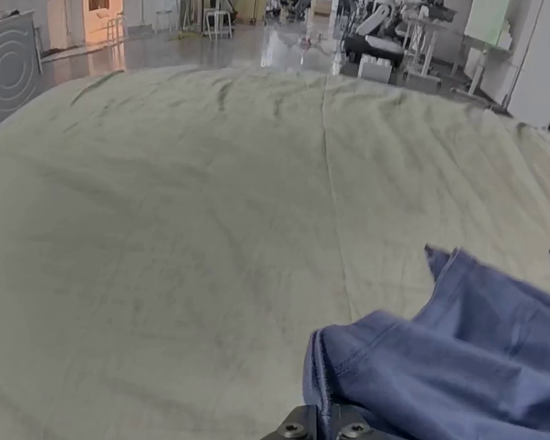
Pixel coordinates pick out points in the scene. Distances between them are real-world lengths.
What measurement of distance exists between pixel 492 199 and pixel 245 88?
0.540 meters

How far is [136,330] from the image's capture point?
21.4 centimetres

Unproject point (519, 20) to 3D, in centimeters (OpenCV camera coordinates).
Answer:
(255.6, -241.4, 242.7)

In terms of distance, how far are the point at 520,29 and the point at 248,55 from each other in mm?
3213

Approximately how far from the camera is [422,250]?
294 millimetres

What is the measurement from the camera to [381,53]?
325.8 cm

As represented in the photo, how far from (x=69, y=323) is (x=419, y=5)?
433.3cm

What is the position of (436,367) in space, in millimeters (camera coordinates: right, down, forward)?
(105, 95, 175)

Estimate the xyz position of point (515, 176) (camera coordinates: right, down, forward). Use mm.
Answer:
(428, -97, 466)

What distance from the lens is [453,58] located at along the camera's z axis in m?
4.379

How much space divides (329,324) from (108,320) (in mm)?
171

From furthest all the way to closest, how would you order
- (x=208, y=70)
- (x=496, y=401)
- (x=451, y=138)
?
(x=208, y=70)
(x=451, y=138)
(x=496, y=401)

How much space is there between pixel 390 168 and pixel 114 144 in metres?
0.410

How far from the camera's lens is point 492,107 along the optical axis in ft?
9.502

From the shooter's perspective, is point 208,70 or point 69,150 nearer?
point 69,150

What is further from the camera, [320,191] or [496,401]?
[320,191]

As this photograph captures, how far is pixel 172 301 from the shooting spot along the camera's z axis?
0.776 feet

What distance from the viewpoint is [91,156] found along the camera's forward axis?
0.427m

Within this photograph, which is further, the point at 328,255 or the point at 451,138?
the point at 451,138

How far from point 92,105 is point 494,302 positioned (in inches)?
31.22

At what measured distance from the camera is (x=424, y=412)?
0.490ft

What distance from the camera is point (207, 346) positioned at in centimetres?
20.8

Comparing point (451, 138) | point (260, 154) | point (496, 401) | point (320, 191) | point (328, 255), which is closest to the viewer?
point (496, 401)
